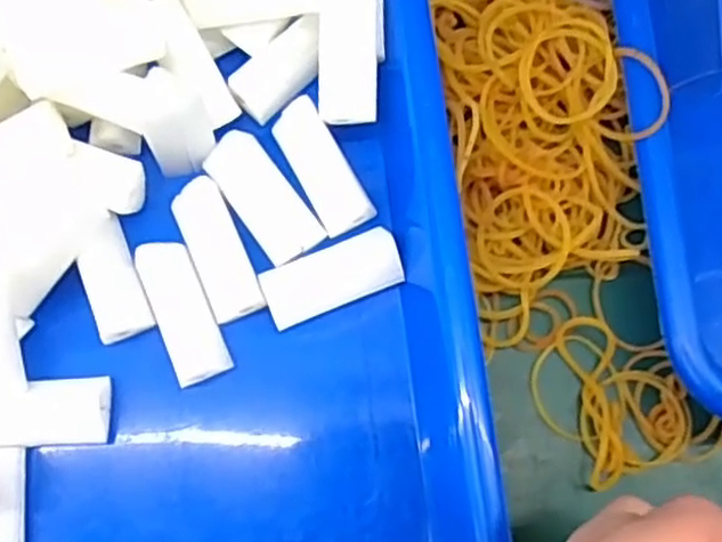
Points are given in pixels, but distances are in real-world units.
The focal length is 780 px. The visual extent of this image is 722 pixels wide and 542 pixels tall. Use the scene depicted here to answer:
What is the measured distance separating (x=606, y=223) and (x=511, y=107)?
0.169 feet

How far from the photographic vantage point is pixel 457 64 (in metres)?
0.273

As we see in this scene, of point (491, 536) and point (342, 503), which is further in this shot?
point (342, 503)

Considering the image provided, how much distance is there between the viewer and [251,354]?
0.254 m

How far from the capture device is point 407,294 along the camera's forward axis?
0.851 ft

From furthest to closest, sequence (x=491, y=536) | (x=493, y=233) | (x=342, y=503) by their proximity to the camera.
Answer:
1. (x=493, y=233)
2. (x=342, y=503)
3. (x=491, y=536)

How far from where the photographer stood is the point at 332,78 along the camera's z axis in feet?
0.844

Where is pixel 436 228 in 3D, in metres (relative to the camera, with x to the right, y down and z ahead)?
(0.023, -0.013, 0.244)

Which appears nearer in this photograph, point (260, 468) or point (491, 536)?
point (491, 536)

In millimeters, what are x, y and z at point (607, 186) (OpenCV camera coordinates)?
(85, -29, 271)

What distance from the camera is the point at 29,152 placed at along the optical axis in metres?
0.241

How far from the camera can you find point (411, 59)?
0.847 ft

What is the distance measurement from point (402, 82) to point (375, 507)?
0.138 m

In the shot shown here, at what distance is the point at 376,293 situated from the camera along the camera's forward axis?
0.259 metres

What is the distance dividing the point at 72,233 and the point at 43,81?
0.047 m

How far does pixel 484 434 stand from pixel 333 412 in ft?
0.166

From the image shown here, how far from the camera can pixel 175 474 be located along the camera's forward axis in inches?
9.54

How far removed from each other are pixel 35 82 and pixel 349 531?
0.169m

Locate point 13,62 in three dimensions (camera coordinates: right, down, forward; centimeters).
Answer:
(-10.4, -6.2, 22.9)

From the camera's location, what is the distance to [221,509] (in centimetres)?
24.1

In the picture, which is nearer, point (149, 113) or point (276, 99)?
point (149, 113)

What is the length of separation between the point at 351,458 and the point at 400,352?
3.8 cm

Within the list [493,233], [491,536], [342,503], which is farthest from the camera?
[493,233]
